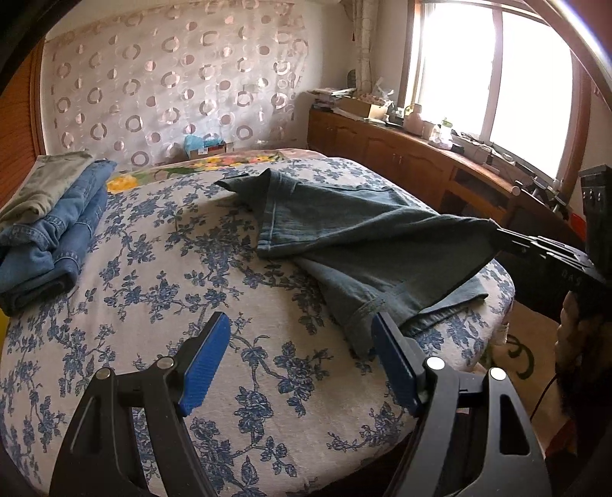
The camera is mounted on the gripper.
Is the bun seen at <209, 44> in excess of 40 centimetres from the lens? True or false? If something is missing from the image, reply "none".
none
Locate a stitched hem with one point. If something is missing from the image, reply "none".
<367, 306>
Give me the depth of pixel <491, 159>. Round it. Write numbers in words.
One hundred four centimetres
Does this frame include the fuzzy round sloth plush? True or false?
False
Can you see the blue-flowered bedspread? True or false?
True
